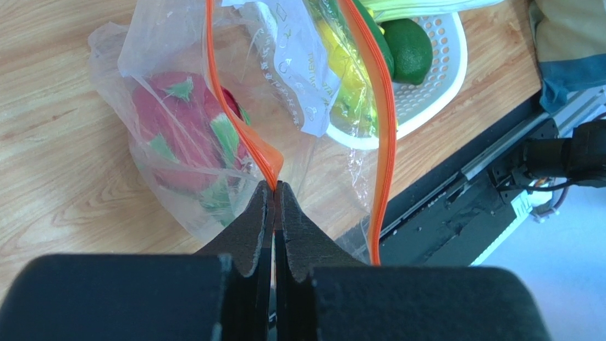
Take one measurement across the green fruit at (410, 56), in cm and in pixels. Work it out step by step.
True size ≈ 7.8 cm
Endpoints: (403, 19), (416, 84)
Apparent size = √((416 - 403)² + (84 - 19)²) = 66 px
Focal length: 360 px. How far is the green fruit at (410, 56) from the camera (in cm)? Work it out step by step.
Distance = focal length · true size / apparent size = 360 · 7.8 / 66 = 42.5 cm
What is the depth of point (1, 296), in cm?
28.7
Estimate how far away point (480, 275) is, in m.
0.033
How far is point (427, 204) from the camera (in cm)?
49.7
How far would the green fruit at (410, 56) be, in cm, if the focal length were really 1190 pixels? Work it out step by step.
Distance = focal length · true size / apparent size = 1190 · 7.8 / 66 = 140.6 cm
